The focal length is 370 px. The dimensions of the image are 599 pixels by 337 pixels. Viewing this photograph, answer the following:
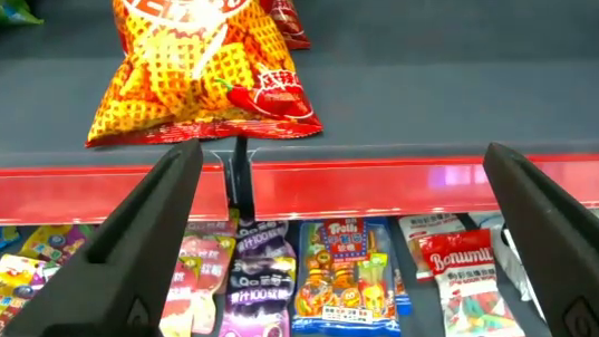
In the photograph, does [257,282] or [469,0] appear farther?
[257,282]

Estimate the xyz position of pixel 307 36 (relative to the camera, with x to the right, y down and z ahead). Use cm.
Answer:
(0.7, -11.5, 32.4)

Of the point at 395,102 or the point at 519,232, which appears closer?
the point at 519,232

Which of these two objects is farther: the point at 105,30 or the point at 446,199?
the point at 105,30

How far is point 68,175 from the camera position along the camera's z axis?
0.728ft

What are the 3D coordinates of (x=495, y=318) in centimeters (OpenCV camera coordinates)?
(26.0, 19.9, 47.4)

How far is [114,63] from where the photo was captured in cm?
30.0

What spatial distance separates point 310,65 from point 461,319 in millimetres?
390

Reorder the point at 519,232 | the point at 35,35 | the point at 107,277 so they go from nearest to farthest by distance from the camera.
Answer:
1. the point at 107,277
2. the point at 519,232
3. the point at 35,35

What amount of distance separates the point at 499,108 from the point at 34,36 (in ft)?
1.268

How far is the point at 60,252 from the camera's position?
56.3 centimetres

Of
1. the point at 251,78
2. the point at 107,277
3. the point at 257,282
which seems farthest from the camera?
the point at 257,282

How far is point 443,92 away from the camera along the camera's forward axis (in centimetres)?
25.8

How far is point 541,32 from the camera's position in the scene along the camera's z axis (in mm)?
322

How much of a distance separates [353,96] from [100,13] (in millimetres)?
271

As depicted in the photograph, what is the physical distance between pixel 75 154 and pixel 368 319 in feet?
1.263

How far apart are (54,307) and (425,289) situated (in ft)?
1.693

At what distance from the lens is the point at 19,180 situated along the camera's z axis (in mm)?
223

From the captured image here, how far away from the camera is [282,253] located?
1.775 feet

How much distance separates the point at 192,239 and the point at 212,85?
397 mm

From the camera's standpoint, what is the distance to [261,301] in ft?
1.623

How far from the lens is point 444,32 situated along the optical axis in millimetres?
325

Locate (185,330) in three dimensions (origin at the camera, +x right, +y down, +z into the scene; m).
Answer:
(-0.145, 0.209, 0.483)
